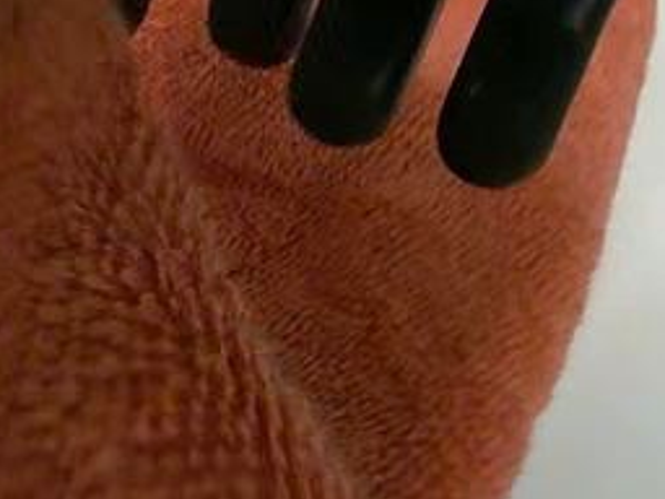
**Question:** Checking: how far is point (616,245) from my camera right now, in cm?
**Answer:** ~34.2 centimetres

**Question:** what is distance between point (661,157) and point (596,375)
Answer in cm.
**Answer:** ~10.1 centimetres

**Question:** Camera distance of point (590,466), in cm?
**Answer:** ~29.1 centimetres

